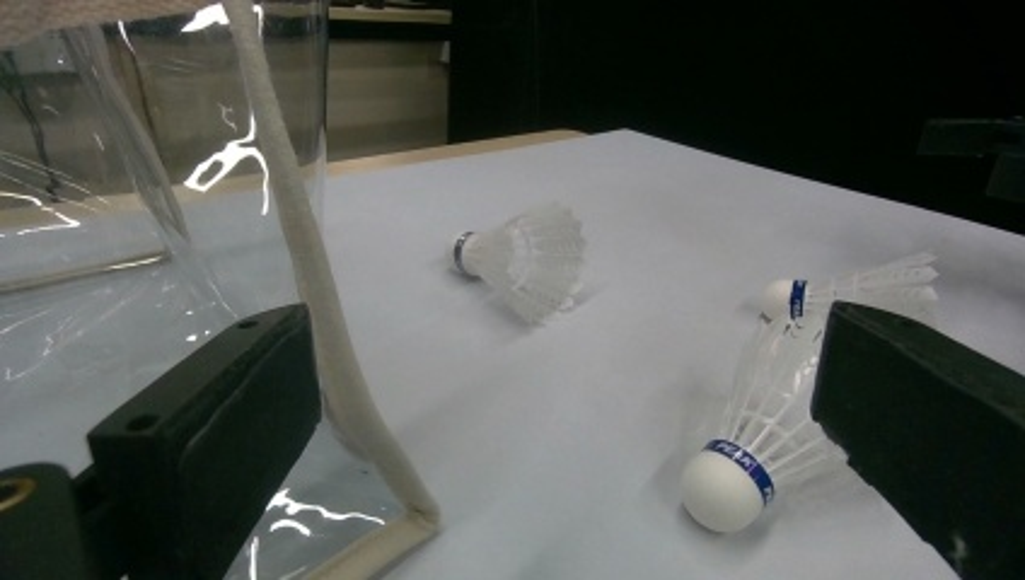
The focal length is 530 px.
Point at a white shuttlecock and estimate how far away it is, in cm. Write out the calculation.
Pixel: (525, 257)
Edge pixels: (509, 220), (543, 318)
Size in the image = √((543 - 509)² + (318 - 220)²) = 104 px
Physical size ≈ 5.6 cm
Depth = focal length × physical size / size in the image = 530 × 5.6 / 104 = 28.5 cm
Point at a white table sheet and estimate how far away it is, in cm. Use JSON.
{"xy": [549, 416], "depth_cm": 22.0}
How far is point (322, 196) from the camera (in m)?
0.404
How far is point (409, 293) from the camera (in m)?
0.296
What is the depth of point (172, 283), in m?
0.281
